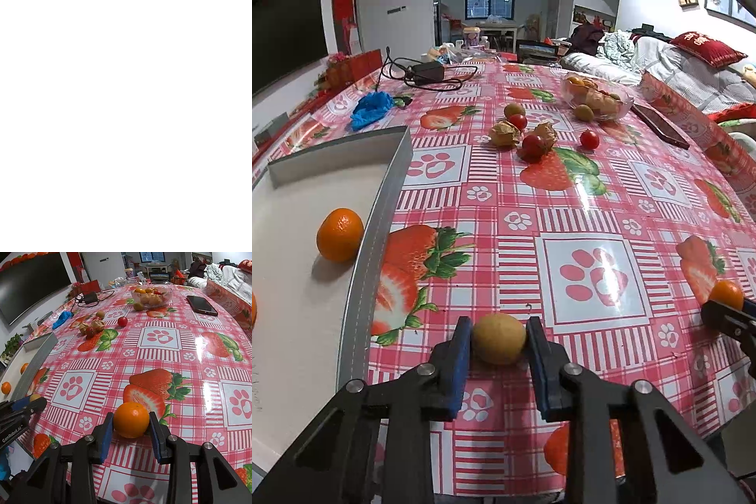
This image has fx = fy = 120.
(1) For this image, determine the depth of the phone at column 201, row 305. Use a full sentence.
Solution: The distance between the lens and the phone at column 201, row 305 is 25.9 centimeters.
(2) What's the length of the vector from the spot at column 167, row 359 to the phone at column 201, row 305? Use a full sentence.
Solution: The distance separating the spot at column 167, row 359 and the phone at column 201, row 305 is roughly 27.0 centimeters.
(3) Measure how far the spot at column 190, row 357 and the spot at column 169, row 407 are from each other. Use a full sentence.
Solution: Measured point to point, the spot at column 190, row 357 and the spot at column 169, row 407 are 9.0 centimeters apart.
